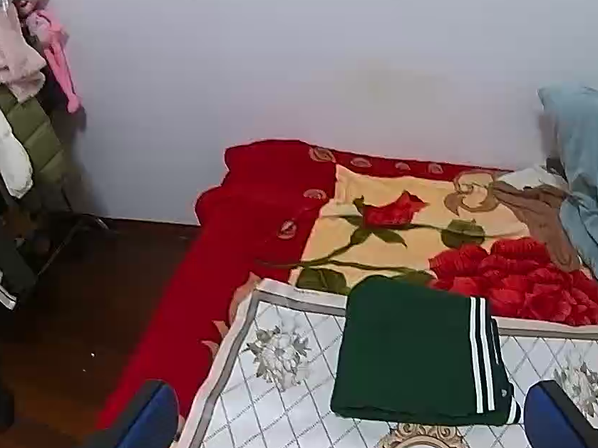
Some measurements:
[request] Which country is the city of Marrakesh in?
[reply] Morocco
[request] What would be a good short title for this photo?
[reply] Folded Green Garment on a Bed
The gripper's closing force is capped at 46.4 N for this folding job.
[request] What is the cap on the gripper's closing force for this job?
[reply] The closing force is capped at 46.4 N.
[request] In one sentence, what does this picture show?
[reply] It shows a folded dark green piece of clothing with white stripes resting on patterned bedding beside a plain wall.
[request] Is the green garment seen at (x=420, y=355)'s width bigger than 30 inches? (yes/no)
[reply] No
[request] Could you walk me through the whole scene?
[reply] A neatly folded dark green garment with white stripes lies on a pale, diamond-patterned cover. Behind it is a red and cream blanket with big red flowers, set against a plain light wall. On the left there is a dark wood-toned floor with clothes hanging above it, and something light blue sits at the right edge.
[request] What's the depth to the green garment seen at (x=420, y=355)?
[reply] 32.6 inches
